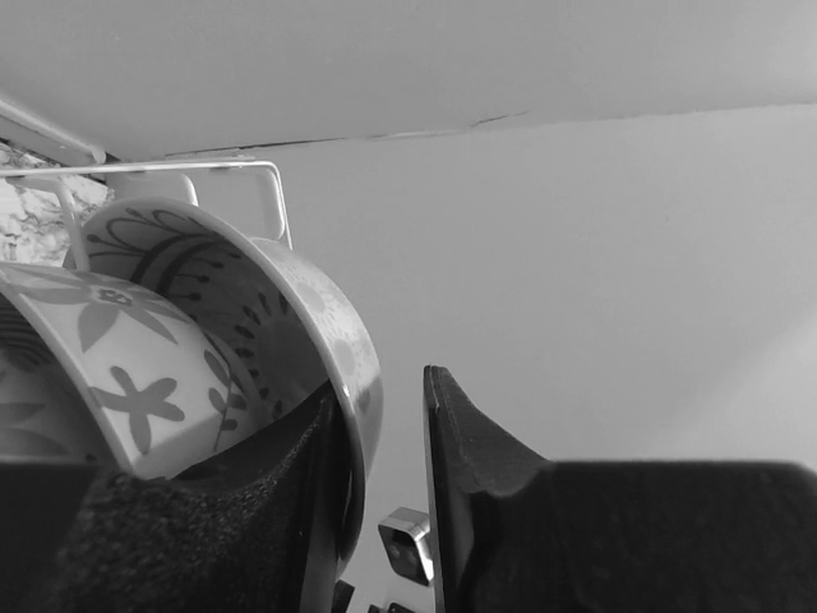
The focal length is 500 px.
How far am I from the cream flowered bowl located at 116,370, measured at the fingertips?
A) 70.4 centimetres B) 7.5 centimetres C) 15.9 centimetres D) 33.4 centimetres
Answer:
B)
